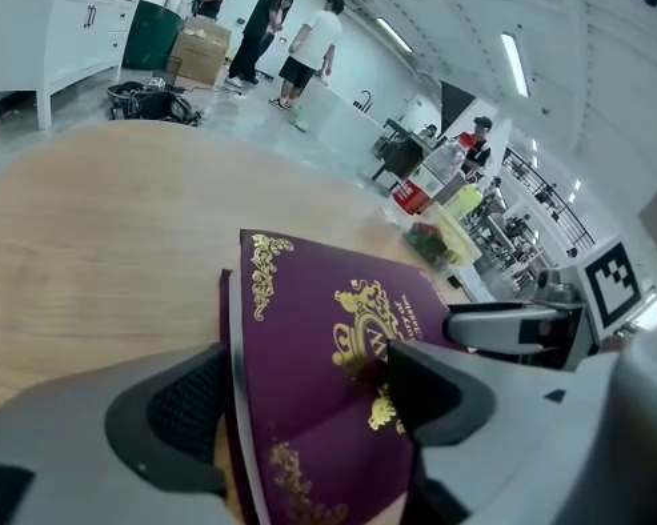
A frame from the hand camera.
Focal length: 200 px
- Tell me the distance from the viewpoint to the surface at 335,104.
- Approx. 1.89 metres
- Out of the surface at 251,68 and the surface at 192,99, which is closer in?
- The surface at 192,99
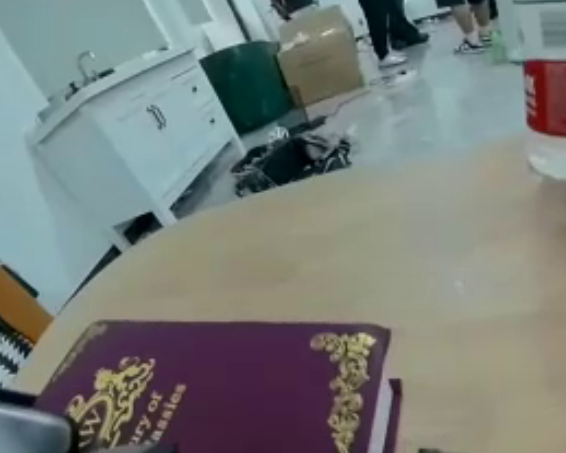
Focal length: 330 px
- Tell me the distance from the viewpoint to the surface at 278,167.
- Approx. 1.48 metres
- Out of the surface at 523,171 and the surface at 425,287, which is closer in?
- The surface at 425,287
